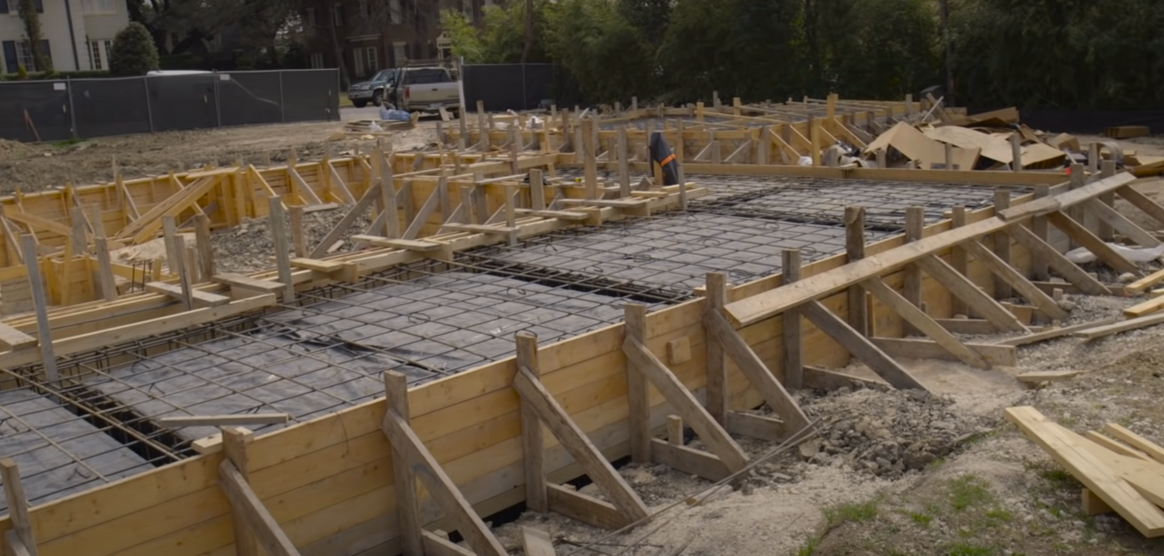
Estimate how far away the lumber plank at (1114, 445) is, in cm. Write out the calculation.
Edges: (1085, 432), (1148, 460)
True span: about 36.3 cm
Span in pixels = sqrt((1148 - 1085)^2 + (460 - 432)^2) = 69 px
Focal length: about 1040 px
Distance = focal length * true span / span in pixels = 1040 * 36.3 / 69 = 547.1 cm
